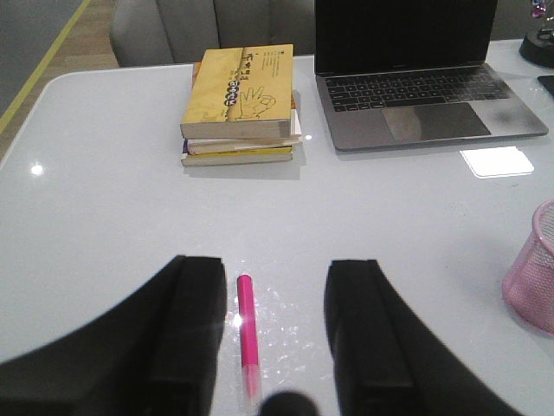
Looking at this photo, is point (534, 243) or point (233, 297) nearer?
point (534, 243)

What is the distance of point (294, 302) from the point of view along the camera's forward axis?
431mm

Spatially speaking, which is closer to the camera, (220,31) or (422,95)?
(422,95)

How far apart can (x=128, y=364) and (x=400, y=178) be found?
0.52 metres

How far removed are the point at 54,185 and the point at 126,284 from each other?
0.21 meters

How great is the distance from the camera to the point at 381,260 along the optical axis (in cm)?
46.3

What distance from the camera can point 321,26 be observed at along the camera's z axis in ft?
2.28

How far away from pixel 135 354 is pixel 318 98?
26.01 inches

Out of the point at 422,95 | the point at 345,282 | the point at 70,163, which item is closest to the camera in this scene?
the point at 345,282

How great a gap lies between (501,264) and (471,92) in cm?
33.4

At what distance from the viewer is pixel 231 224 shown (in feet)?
1.67

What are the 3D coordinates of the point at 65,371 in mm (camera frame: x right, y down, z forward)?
(-31, 27, 63)

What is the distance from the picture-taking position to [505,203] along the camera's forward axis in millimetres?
517

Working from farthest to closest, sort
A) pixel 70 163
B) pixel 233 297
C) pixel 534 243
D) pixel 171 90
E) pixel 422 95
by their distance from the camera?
1. pixel 171 90
2. pixel 422 95
3. pixel 70 163
4. pixel 233 297
5. pixel 534 243

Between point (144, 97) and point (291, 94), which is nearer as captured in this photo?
point (291, 94)

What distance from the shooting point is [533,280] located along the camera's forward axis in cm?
37.4

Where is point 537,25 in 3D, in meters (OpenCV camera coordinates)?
(0.567, -0.357, 0.935)

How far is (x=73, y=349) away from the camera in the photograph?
0.227 feet

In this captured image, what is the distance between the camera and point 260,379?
14.85 inches

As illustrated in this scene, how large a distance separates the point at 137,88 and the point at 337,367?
73.4 centimetres

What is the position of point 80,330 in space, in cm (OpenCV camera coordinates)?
(-3.5, 2.5, 7.6)

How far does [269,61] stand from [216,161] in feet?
0.63

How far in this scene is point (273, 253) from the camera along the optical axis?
0.48 m
